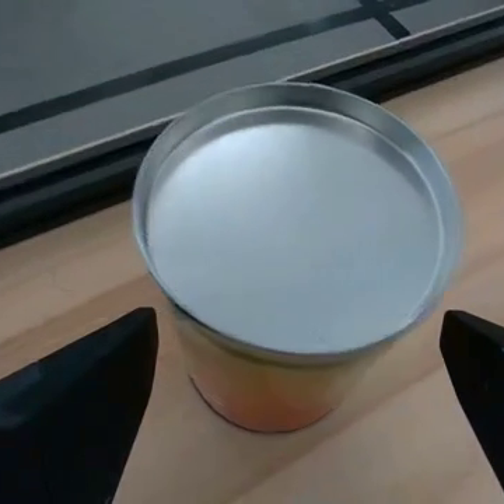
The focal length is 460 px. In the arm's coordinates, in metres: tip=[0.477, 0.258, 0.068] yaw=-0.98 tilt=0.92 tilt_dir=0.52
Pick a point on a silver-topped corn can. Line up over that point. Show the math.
Silver-topped corn can: pixel (293, 245)
Spot straight below the gripper: (309, 335)
Error right in the image ≈ -0.008 m
Error up in the image ≈ 0.002 m
Image right, in the arm's axes = (cos(yaw), sin(yaw)) = (cos(-0.98), sin(-0.98)) = (0.557, -0.830)
Image up, in the arm's axes = (-sin(yaw), cos(yaw)) = (0.830, 0.557)
Move = error right · image right + error up · image up = -0.008 · (0.557, -0.830) + 0.002 · (0.830, 0.557) = (-0.003, 0.008) m
Target = tip + move = (0.477, 0.258) + (-0.003, 0.008) = (0.474, 0.266) m
Distance to move = √((-0.003)² + 0.008²) = 0.009 m
Lined up already (within 0.02 m)? 0.009 < 0.02, so yes
